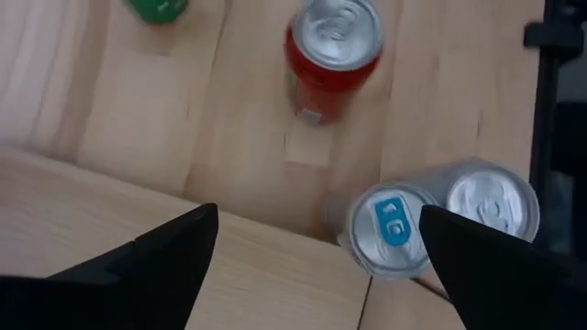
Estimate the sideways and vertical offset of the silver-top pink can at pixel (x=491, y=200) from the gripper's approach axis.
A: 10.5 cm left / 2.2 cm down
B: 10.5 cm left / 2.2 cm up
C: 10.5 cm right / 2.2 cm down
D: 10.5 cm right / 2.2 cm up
C: 10.5 cm right / 2.2 cm down
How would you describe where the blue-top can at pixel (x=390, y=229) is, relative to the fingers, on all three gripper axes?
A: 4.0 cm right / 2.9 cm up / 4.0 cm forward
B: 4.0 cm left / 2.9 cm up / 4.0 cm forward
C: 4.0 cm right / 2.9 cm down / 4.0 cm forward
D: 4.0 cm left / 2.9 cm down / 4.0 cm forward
C: 4.0 cm right / 2.9 cm down / 4.0 cm forward
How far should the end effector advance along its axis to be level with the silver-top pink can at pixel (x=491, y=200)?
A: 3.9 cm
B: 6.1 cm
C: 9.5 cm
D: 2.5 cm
B: 6.1 cm
